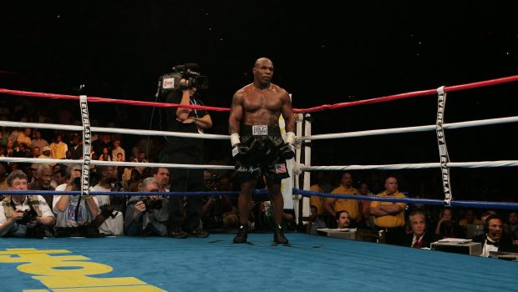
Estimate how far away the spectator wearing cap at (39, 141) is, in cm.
802.3
